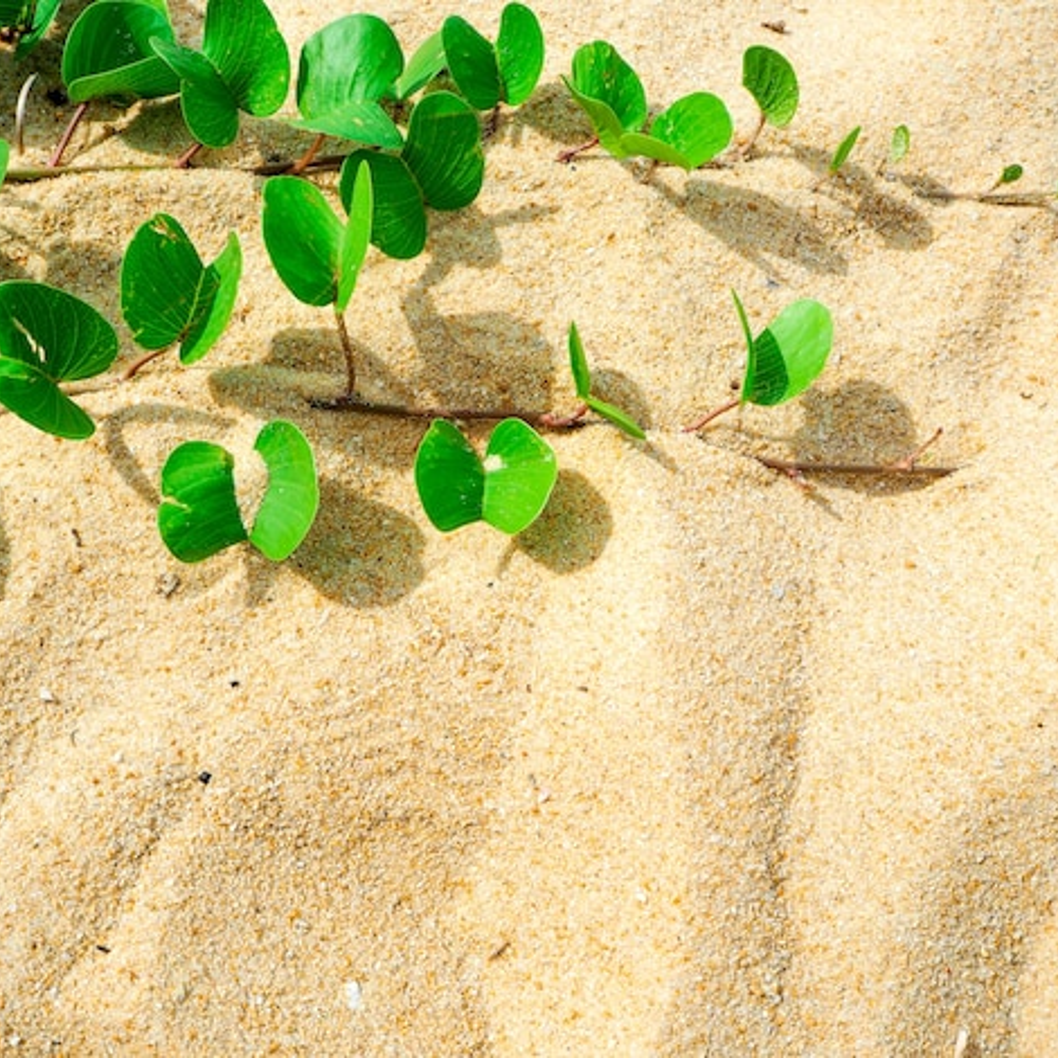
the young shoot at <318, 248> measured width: 1.5 inches
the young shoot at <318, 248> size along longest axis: 3.3 inches
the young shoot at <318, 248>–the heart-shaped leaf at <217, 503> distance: 4.0 inches
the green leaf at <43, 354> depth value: 21.5 inches
